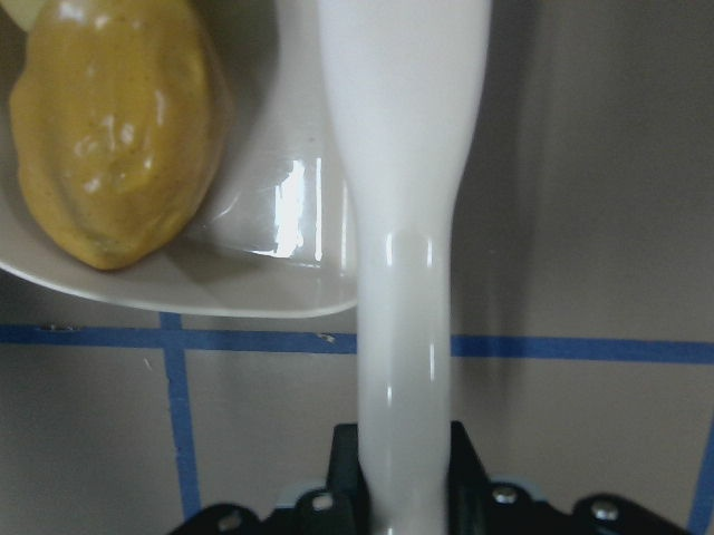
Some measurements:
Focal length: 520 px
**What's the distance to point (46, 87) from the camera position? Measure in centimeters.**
15.9 centimeters from the camera.

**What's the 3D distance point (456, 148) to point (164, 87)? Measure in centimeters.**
Roughly 9.1 centimeters in a straight line.

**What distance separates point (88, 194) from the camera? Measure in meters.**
Its depth is about 0.164 meters.

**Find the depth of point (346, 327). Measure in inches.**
I'd say 8.8 inches.

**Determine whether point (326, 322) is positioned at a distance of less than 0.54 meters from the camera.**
yes

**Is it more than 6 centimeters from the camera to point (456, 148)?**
yes

